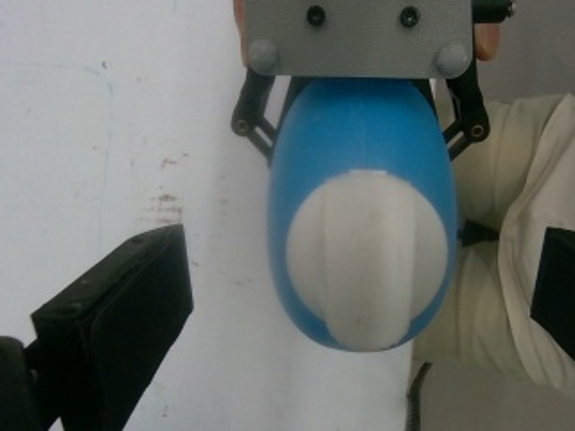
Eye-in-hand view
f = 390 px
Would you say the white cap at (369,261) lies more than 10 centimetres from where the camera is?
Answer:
no
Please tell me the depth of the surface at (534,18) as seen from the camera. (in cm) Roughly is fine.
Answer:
111 centimetres or so.
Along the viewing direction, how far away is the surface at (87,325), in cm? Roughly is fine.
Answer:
It's roughly 6 centimetres from the lens.
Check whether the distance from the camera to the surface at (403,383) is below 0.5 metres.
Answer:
yes
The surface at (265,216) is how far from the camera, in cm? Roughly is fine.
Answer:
I'd say 37 centimetres.
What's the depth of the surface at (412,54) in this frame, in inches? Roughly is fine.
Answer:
It's about 4 inches away.
